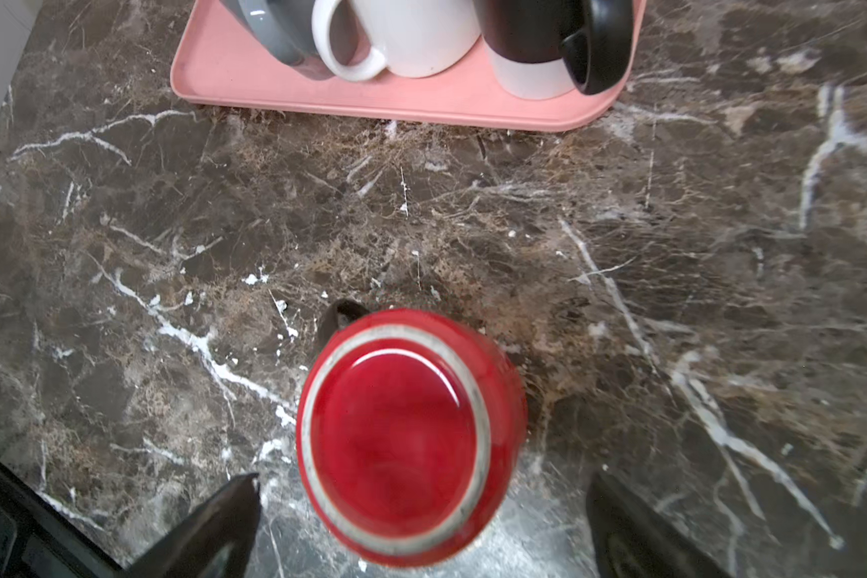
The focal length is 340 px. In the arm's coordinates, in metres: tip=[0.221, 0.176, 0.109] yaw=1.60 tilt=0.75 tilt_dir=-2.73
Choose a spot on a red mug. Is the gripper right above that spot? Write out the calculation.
Red mug: at (398, 439)
Where the gripper would land: (435, 474)
Gap right in the picture ~ -0.013 m
Gap up in the picture ~ 0.009 m
Picture right, in the arm's axes = (cos(yaw), sin(yaw)) = (cos(1.60), sin(1.60)) = (-0.029, 1.000)
Picture up, in the arm's axes = (-sin(yaw), cos(yaw)) = (-1.000, -0.029)
Move = gap right * picture right + gap up * picture up = -0.013 * (-0.029, 1.000) + 0.009 * (-1.000, -0.029) = (-0.009, -0.013) m
Target = tip + move = (0.221, 0.176) + (-0.009, -0.013) = (0.212, 0.163) m
Distance to move = sqrt((-0.009)**2 + (-0.013)**2) = 0.016 m
Lined up (within 0.02 m)? 0.016 < 0.02, so yes
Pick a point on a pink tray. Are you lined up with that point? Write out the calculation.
Pink tray: at (410, 107)
Where the gripper would land: (435, 474)
Gap right in the picture ~ -0.038 m
Gap up in the picture ~ 0.201 m
Picture right, in the arm's axes = (cos(yaw), sin(yaw)) = (cos(1.60), sin(1.60)) = (-0.029, 1.000)
Picture up, in the arm's axes = (-sin(yaw), cos(yaw)) = (-1.000, -0.029)
Move = gap right * picture right + gap up * picture up = -0.038 * (-0.029, 1.000) + 0.201 * (-1.000, -0.029) = (-0.200, -0.044) m
Target = tip + move = (0.221, 0.176) + (-0.200, -0.044) = (0.021, 0.132) m
Distance to move = sqrt((-0.200)**2 + (-0.044)**2) = 0.205 m
Lined up (within 0.02 m)? 0.205 >= 0.02, so no
